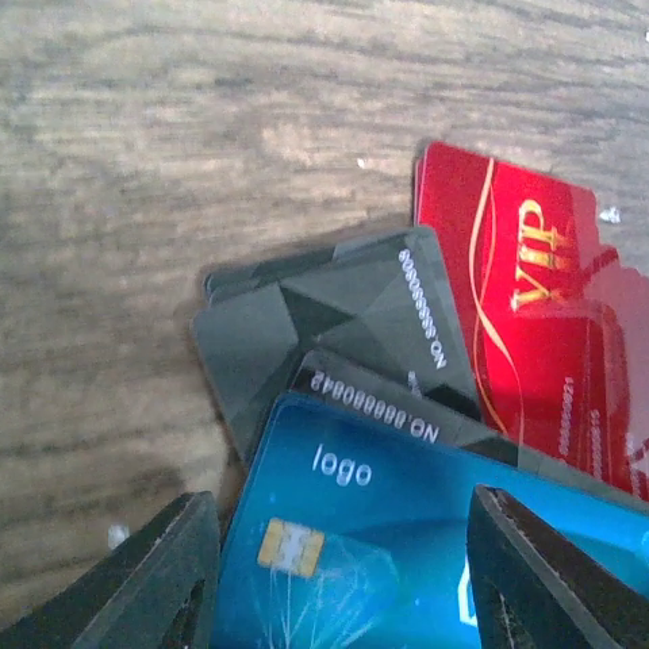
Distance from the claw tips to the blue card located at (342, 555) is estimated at 0.007 m.
